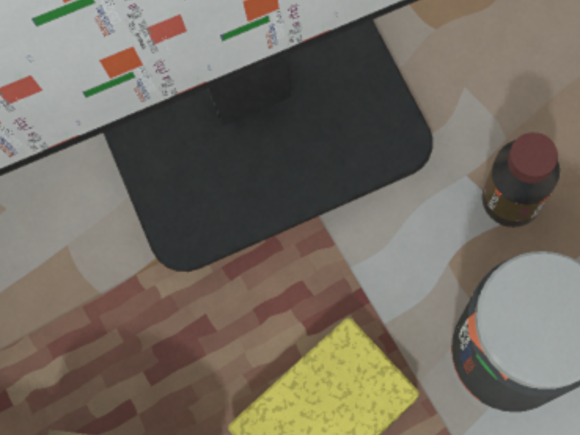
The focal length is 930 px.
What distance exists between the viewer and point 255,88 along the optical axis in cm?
65.3

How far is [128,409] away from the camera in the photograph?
2.111 ft

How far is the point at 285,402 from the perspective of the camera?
60.0 centimetres

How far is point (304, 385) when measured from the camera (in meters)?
0.603

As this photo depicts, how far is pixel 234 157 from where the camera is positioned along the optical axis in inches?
26.77

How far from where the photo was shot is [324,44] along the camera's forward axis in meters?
0.701

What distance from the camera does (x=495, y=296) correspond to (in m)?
0.517

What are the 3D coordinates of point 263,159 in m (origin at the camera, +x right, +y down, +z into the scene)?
(-0.019, -0.042, 0.678)

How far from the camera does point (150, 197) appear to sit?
67.6cm

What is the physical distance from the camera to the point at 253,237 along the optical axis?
0.661 m
